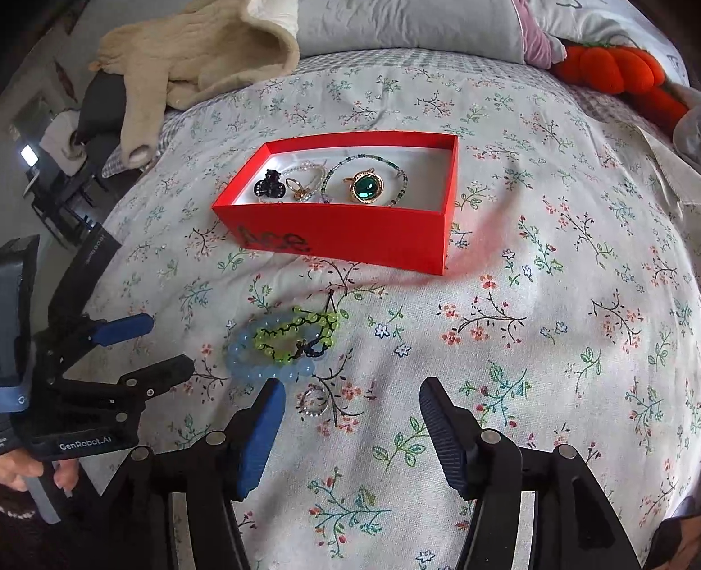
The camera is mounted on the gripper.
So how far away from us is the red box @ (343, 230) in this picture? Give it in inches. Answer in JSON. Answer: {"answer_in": 6.9}
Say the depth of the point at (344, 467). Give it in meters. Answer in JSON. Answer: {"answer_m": 0.126}
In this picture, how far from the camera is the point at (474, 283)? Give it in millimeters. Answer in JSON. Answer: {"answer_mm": 165}
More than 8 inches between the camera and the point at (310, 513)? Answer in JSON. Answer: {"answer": false}
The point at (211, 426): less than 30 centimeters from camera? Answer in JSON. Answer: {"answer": true}
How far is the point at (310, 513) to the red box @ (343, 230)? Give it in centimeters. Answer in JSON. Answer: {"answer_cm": 16.9}
